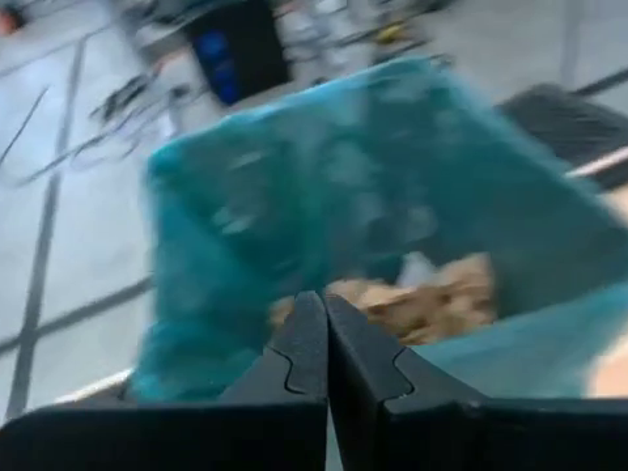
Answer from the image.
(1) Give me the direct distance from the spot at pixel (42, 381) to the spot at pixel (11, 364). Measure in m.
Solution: approx 0.205 m
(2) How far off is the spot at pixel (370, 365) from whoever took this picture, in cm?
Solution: I'd say 6.8 cm.
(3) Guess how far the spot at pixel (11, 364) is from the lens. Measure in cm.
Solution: Depth: 145.1 cm.
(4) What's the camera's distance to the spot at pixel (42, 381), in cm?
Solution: About 135.9 cm from the camera.
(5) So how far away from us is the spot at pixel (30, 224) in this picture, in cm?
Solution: Close to 202.9 cm.
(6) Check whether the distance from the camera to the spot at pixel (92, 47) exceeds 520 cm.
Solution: No
